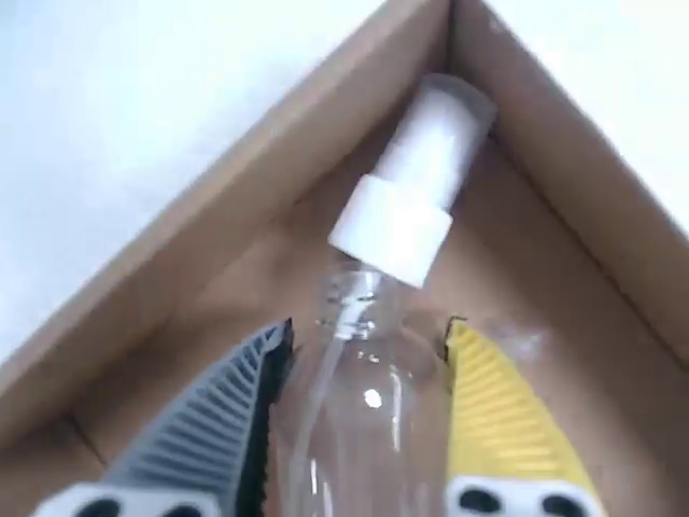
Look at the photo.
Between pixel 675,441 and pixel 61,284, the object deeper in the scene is pixel 61,284.
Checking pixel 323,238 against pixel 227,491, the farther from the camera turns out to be pixel 323,238.
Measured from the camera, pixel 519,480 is 3.1 in away.
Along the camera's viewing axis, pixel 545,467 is 3.2 in out.
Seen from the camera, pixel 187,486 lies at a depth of 3.1 in.
